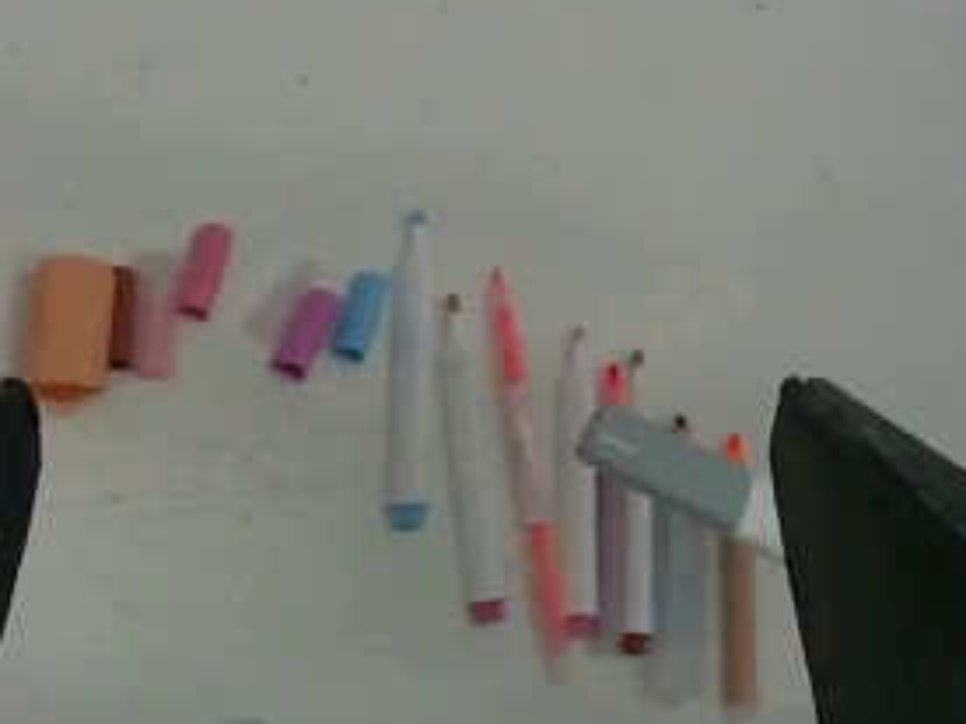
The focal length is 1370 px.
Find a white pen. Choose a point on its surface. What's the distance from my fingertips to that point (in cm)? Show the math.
Where the fingertips would meet: pixel (422, 417), depth ~ 14.8 cm
White pen: pixel (411, 285), depth ~ 48.0 cm
Forward = object depth - fingertip depth = 48.0 - 14.8 = 33.2 cm
Right of the fingertips ~ -2.2 cm
Down from the fingertips ~ 0.8 cm
Straight-line distance = sqrt(forward**2 + right**2 + down**2) = sqrt(33.2**2 + (-2.2)**2 + 0.8**2) = 33.3 cm
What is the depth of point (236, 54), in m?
0.479
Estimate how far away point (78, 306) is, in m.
0.403
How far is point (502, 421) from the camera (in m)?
0.488
